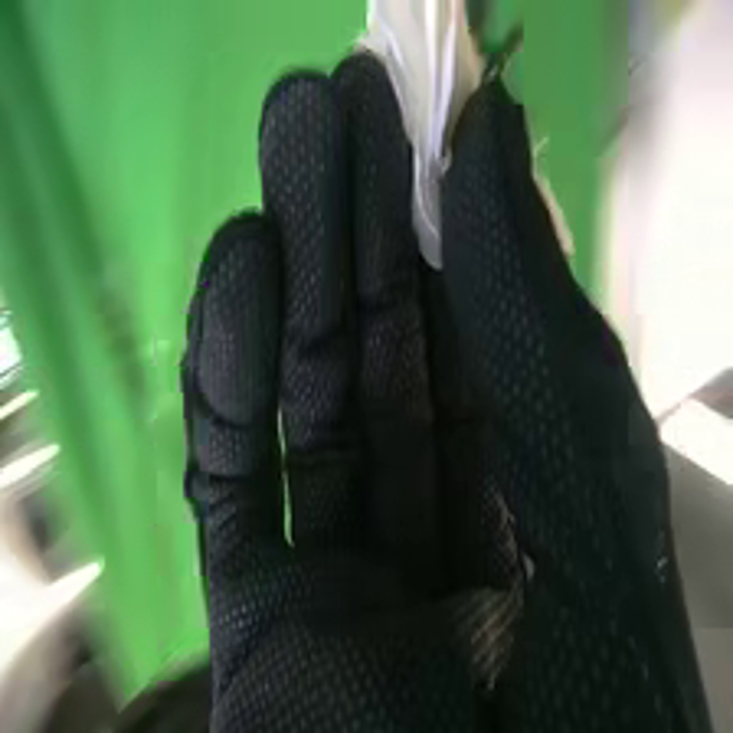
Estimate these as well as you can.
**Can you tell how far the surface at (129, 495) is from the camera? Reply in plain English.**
The estimated depth of the surface at (129, 495) from the camera is 114.0 cm.

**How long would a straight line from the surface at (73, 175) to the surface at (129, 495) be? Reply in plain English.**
The vector from the surface at (73, 175) to the surface at (129, 495) has a length of 54.3 cm.

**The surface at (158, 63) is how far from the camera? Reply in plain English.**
The camera sees the surface at (158, 63) at a depth of 102.7 cm.

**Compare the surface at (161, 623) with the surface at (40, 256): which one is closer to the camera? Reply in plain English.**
In the depth comparison of the surface at (161, 623) and the surface at (40, 256), the closer one is the surface at (40, 256).

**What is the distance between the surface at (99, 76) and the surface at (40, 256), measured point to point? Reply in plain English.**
The segment joining the surface at (99, 76) and the surface at (40, 256) has a length of 31.8 cm.

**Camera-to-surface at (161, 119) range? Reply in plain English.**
The distance from the camera to the surface at (161, 119) comes out to 104.4 cm.

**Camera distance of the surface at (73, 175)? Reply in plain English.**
The surface at (73, 175) lies at roughly 99.8 cm from the camera.

